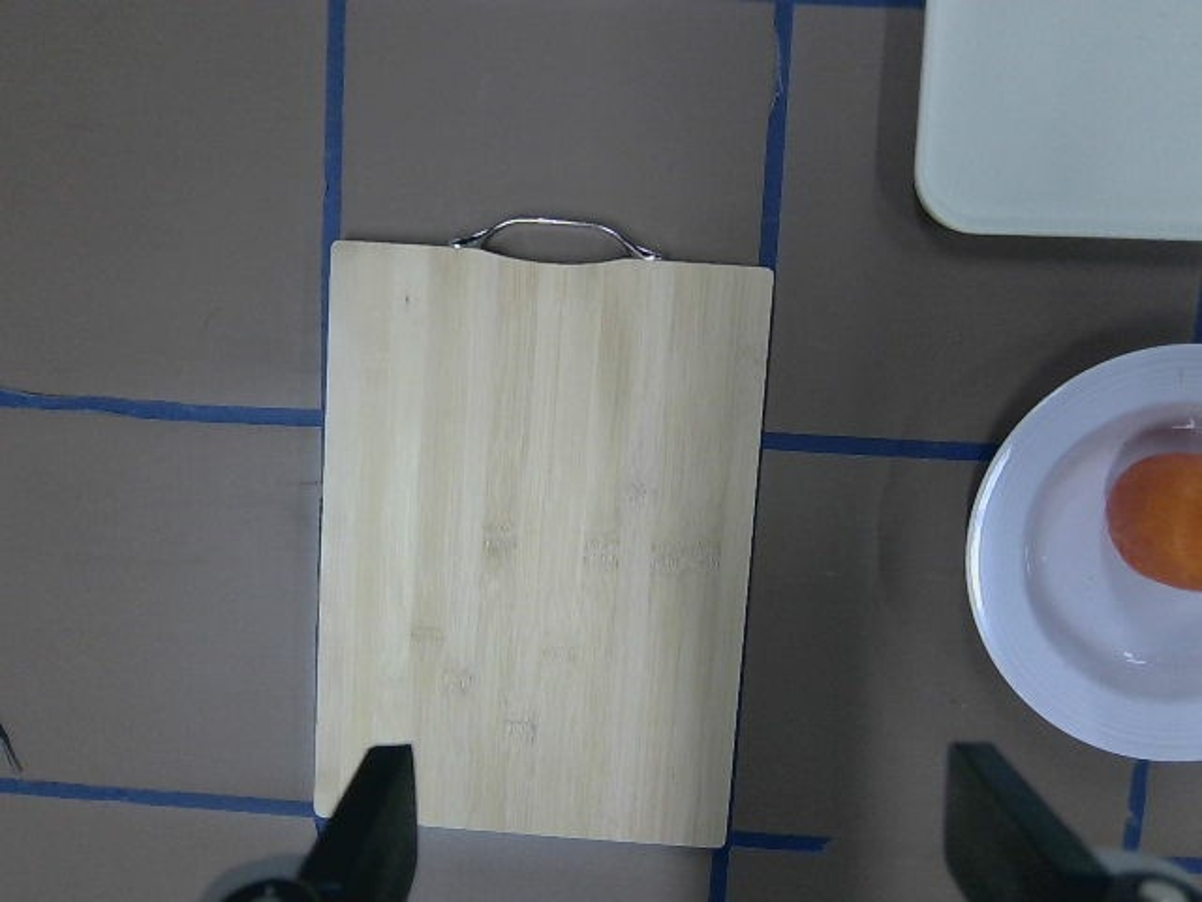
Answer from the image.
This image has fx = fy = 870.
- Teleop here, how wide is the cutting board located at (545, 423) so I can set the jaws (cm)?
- 24.3 cm
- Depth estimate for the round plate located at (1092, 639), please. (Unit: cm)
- 48.5 cm
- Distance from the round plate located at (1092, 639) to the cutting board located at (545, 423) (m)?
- 0.328 m
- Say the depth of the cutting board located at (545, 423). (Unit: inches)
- 19.2 in
